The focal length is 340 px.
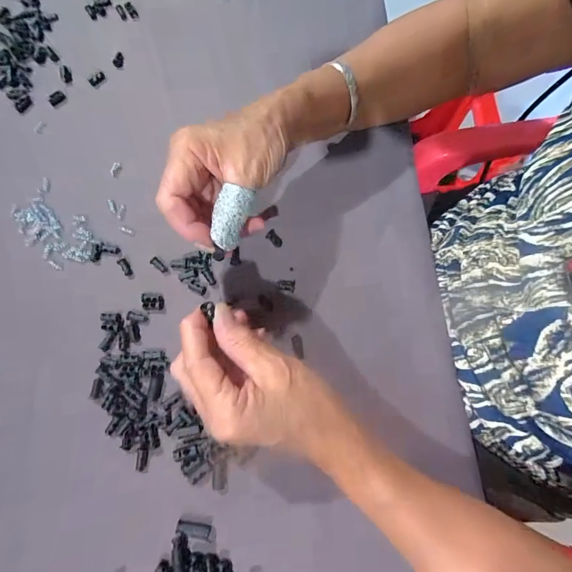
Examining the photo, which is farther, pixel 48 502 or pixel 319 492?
pixel 48 502

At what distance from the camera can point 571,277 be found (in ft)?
0.650

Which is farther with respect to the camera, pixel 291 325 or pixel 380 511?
pixel 291 325

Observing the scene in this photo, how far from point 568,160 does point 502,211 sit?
0.224 ft

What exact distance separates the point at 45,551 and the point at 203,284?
1.583 ft

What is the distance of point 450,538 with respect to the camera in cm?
20.6

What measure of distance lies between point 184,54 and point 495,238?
0.411 m

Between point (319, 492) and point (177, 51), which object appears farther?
point (177, 51)

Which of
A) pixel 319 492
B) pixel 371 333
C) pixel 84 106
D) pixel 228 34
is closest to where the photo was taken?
pixel 319 492

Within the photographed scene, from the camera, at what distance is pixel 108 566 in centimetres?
46.6

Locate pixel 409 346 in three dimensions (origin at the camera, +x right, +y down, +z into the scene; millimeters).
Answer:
(108, 53, 297)

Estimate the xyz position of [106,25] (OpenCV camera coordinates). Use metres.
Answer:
(-0.214, -0.309, 0.405)

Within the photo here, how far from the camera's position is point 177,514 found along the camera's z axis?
1.775 feet

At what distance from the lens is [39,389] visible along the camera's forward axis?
2.053 feet

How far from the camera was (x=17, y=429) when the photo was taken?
585 millimetres

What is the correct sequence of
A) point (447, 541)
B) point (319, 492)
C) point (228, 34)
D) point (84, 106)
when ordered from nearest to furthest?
point (447, 541) < point (319, 492) < point (84, 106) < point (228, 34)

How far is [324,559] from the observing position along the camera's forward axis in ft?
1.421

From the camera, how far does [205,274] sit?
306 millimetres

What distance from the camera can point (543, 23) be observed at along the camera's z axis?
25.1 cm

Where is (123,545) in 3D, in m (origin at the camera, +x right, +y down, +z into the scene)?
(-0.235, 0.376, 0.493)

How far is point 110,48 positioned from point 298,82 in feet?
0.911

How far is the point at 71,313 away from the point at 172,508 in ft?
1.349

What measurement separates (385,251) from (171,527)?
1.724 ft
